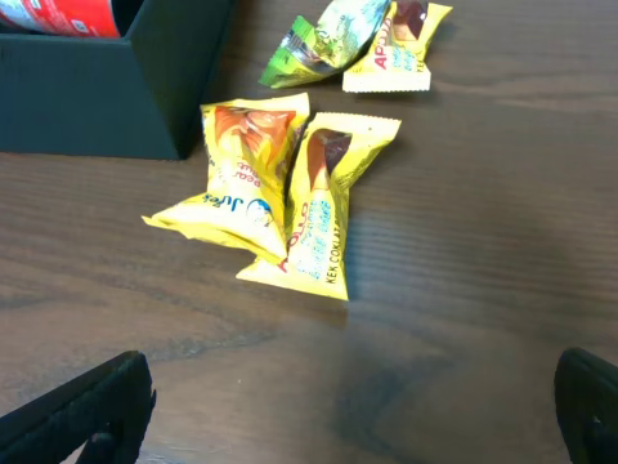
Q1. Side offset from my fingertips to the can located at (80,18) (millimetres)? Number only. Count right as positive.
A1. -130

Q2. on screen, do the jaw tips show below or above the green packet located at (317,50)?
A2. below

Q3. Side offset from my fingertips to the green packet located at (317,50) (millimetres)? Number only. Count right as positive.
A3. -19

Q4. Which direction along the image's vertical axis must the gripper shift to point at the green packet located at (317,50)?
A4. up

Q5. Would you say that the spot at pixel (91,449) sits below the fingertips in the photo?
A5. yes

